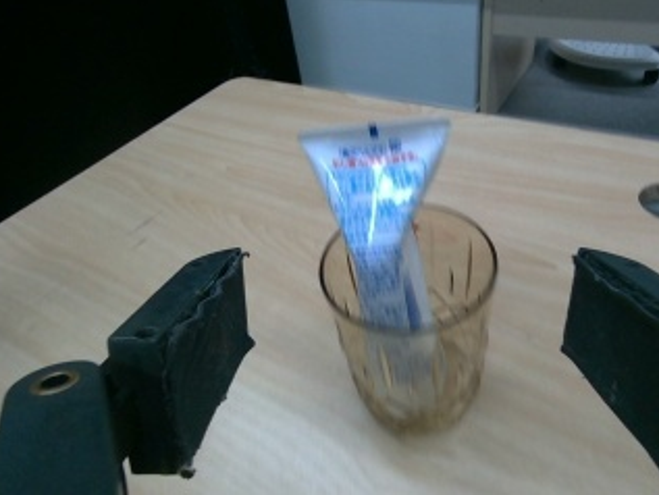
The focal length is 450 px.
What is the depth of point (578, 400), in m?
0.24
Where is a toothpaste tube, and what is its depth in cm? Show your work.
Pixel: (375, 159)
Edges: (374, 123), (374, 373)
Size in the image = 373 - 123 = 250 px
Actual size ~ 11.2 cm
Depth = focal length * actual size / size in the image = 450 * 11.2 / 250 = 20.2 cm
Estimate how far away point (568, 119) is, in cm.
146.2
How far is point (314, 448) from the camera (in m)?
0.24
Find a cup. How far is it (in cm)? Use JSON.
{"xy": [414, 365], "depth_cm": 19.9}
